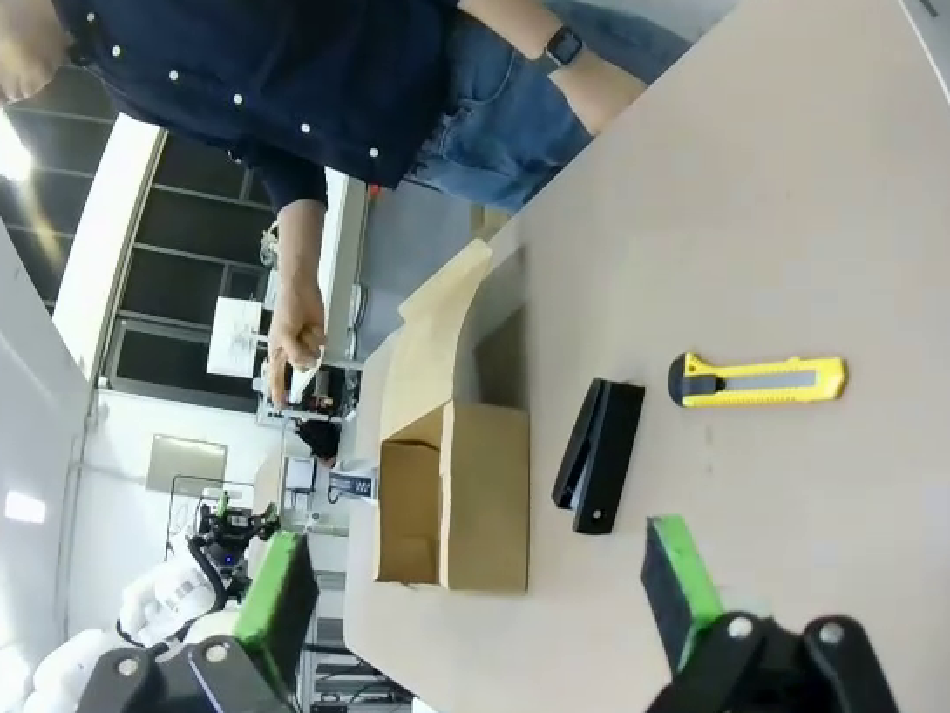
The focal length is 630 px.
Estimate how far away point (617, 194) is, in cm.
53.9
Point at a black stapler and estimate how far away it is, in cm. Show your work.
Location: (597, 454)
Endpoints: (576, 532), (614, 382)
Apparent size = √((614 − 576)² + (532 − 382)²) = 155 px
Real size ≈ 12.0 cm
Depth = focal length × real size / apparent size = 630 × 12.0 / 155 = 48.8 cm
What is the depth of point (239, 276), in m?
6.44
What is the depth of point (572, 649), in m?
0.49
